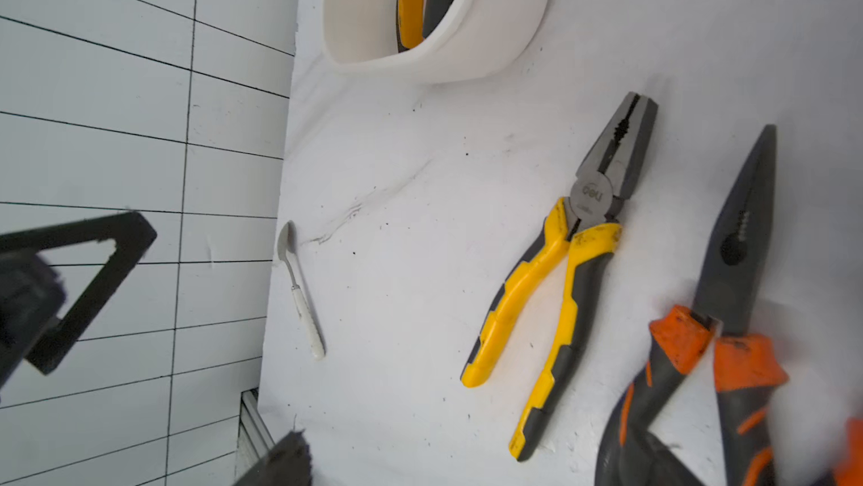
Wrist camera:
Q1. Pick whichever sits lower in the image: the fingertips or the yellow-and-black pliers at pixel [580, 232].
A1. The fingertips

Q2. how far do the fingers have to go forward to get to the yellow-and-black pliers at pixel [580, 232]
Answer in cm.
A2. 9.8 cm

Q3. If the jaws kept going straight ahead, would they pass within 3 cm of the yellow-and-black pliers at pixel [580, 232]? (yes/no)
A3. No

